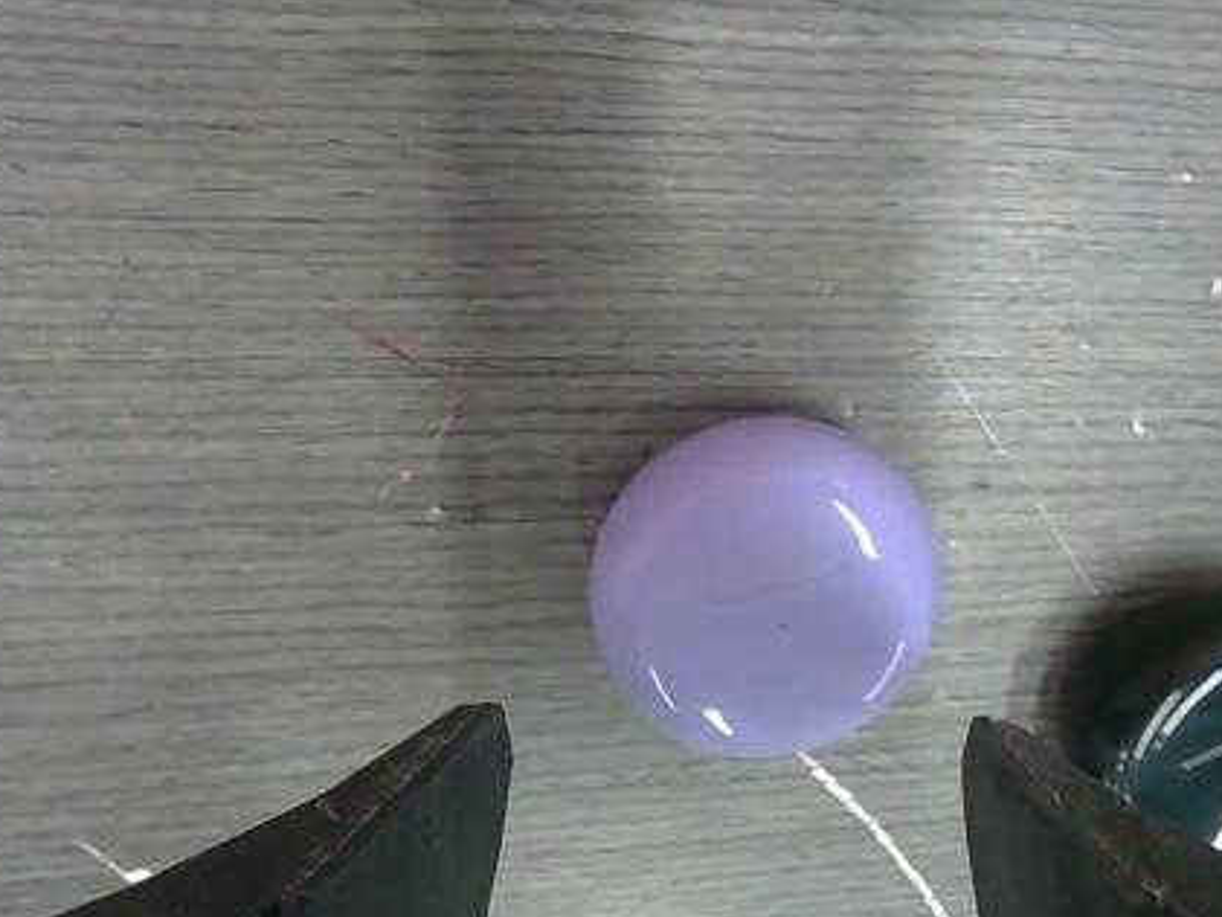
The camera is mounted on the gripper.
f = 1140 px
1. Judging by the image, how wide do you think the purple earbud is?
1. 0.047 meters
2. 0.102 meters
1
2. the depth at the purple earbud?
1. 0.771 meters
2. 0.444 meters
3. 0.255 meters
4. 0.147 meters
4
